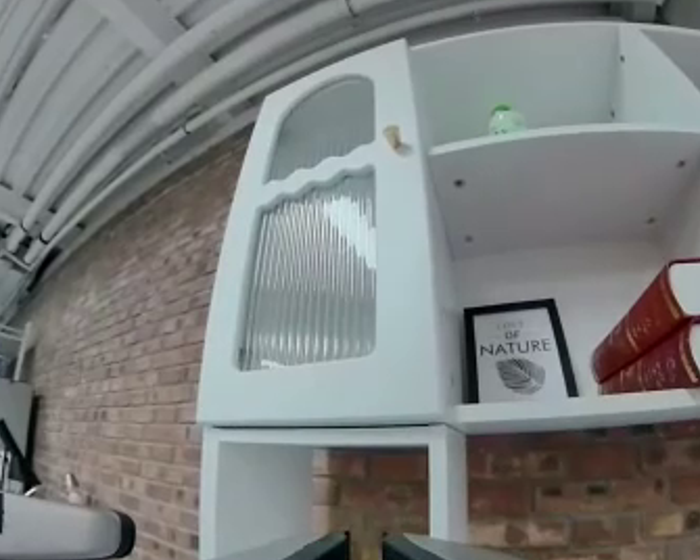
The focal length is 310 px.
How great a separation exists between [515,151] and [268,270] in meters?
0.340

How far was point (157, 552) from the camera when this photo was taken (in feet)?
2.024

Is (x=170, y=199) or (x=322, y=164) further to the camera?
(x=170, y=199)

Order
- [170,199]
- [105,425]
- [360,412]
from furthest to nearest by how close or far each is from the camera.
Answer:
[170,199], [105,425], [360,412]

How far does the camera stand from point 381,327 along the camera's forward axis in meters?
0.291

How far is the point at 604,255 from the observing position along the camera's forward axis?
462mm

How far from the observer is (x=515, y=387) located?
1.273 feet

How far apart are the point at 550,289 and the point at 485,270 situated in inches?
4.55

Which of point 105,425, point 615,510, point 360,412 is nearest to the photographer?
point 360,412

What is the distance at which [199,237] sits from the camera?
1135 mm

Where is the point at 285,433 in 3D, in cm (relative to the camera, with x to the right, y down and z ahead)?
(-7.0, 15.4, 29.5)

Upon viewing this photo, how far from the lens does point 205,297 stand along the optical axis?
3.138 feet

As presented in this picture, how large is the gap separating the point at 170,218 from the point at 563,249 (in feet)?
4.701

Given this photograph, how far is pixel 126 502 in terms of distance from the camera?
0.754 metres

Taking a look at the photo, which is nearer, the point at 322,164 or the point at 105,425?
the point at 322,164

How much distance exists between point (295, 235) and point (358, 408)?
0.243 metres

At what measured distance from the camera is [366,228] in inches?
14.36

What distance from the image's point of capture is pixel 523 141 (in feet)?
1.167

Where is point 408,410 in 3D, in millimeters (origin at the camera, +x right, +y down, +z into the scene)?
(48, 106, 241)

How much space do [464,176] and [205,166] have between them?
1.323m

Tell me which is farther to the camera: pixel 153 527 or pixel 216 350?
pixel 153 527

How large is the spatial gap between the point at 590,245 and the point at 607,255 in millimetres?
34

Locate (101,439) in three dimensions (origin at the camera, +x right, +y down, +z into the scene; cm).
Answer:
(-98.4, 54.1, 94.6)
